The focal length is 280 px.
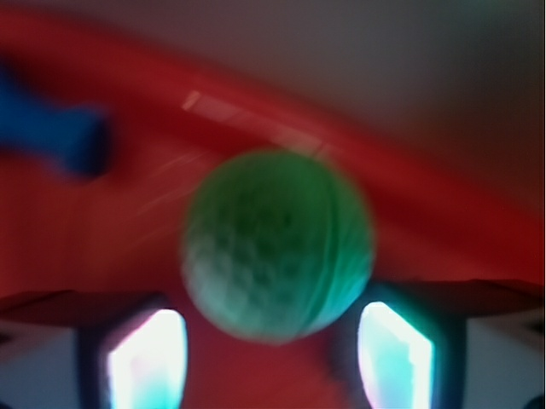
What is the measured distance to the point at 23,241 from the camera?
0.089 m

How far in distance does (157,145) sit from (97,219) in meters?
0.032

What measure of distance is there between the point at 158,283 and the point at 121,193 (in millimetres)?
32

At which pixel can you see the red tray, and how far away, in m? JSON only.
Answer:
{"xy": [102, 239], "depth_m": 0.092}

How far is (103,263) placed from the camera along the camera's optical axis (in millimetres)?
92

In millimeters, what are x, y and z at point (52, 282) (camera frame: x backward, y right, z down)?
(-90, -70, 25)

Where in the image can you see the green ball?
(277, 242)

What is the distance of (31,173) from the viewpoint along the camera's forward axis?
0.291ft

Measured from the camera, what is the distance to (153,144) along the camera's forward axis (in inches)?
3.70

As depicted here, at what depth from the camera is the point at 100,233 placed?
9.2 centimetres

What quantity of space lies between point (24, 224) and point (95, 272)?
2.9 centimetres

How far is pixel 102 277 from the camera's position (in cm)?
9.2

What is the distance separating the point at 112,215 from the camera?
0.092 m

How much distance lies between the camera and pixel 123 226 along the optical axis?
0.093 m

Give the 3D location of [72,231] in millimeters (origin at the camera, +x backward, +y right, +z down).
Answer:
(-91, -62, 8)
